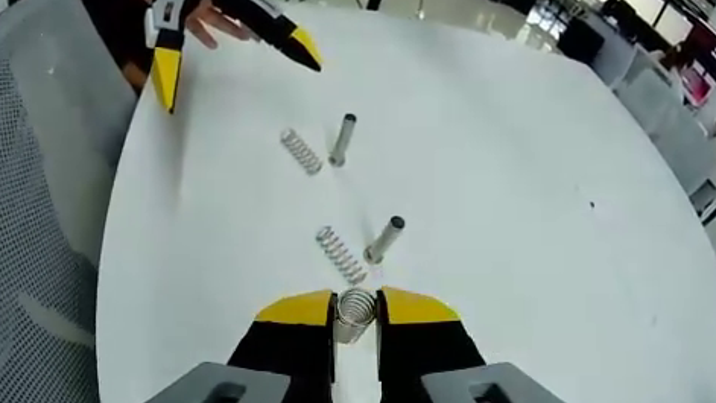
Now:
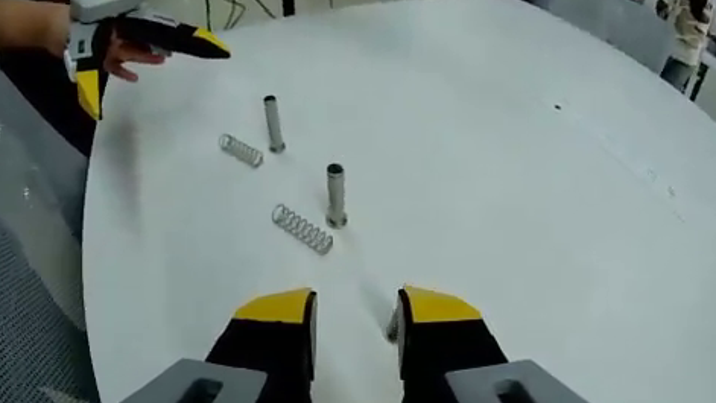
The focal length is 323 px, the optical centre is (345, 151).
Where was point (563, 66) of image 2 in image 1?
[609, 161]
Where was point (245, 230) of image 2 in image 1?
[287, 237]
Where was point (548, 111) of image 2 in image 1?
[582, 206]
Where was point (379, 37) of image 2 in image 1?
[457, 69]
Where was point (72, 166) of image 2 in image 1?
[121, 101]
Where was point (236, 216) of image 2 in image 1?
[281, 220]
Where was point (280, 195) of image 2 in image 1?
[328, 213]
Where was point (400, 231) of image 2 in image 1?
[424, 285]
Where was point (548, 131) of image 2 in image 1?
[575, 227]
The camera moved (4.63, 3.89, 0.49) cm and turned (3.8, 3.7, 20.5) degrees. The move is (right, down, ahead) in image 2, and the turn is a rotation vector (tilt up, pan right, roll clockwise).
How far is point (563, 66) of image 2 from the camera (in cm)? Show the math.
In image 1: (609, 161)
Lens distortion: too large to triangulate
Depth ≈ 51.4 cm
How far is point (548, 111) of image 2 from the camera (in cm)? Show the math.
In image 1: (582, 206)
Lens distortion: too large to triangulate
Depth ≈ 38.1 cm
